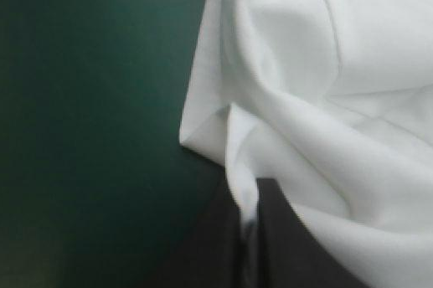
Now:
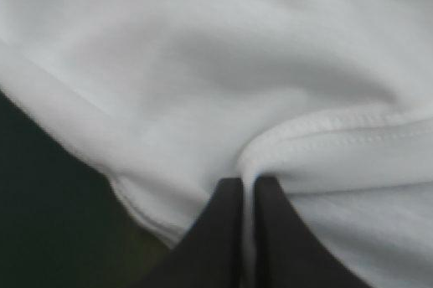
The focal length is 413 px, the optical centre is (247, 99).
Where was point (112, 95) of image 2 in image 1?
out of view
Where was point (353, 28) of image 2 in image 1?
out of view
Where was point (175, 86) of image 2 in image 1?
out of view
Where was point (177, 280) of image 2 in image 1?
on the gripper
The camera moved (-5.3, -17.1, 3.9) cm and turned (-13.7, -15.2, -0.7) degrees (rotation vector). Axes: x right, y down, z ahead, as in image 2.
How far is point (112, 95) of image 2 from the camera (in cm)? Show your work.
Same point in image 1: out of view, so can't triangulate
Depth by eye ≈ 13.0 cm
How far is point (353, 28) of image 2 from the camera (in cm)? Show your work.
Same point in image 1: out of view, so can't triangulate
Depth by eye ≈ 11.9 cm
